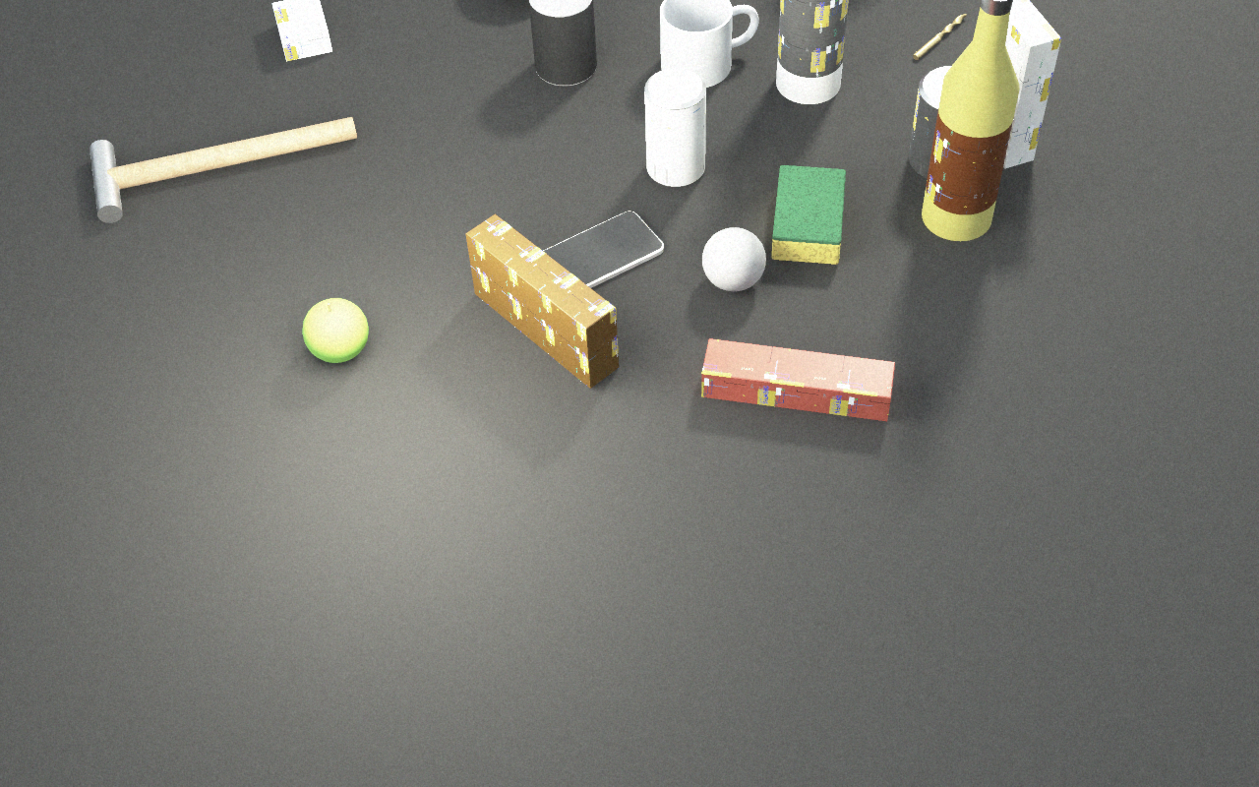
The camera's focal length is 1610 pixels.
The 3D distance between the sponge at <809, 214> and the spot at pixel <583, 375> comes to 0.31 m.
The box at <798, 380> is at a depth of 1.57 m.
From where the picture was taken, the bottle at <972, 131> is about 1.61 m away.
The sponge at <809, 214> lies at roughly 1.71 m from the camera.
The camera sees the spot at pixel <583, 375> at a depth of 1.62 m.
